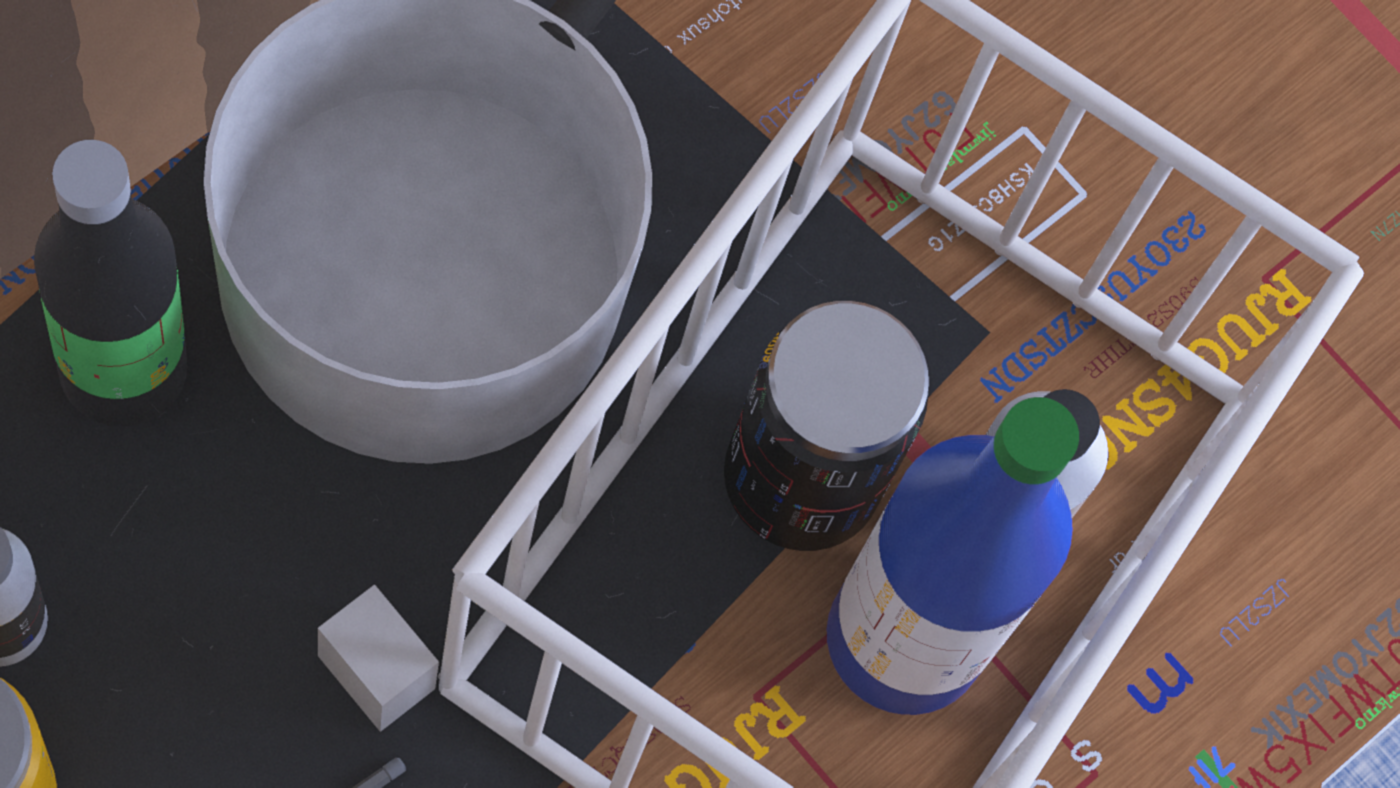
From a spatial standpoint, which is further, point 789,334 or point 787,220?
point 787,220

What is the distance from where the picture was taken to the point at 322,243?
5.075ft

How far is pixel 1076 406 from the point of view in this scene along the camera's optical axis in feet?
4.693

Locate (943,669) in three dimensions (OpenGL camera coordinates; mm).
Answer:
(108, -122, -1426)

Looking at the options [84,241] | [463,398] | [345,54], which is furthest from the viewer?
[345,54]

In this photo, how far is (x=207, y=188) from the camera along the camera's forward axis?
4.695 feet

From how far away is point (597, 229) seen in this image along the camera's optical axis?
1.565m

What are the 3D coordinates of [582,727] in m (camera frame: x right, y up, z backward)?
(-0.054, -0.154, -1.487)

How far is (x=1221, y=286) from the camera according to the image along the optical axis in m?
1.597

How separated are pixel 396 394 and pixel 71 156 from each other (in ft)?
0.634

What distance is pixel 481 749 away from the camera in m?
1.479

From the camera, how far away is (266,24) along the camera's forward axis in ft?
7.190

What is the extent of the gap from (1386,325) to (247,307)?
0.567m

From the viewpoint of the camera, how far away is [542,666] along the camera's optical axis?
1341 mm

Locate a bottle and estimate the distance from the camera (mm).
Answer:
(956,561), 1315 mm

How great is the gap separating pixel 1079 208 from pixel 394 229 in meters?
0.339

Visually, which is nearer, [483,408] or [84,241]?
[84,241]

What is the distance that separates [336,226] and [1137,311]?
0.393 meters
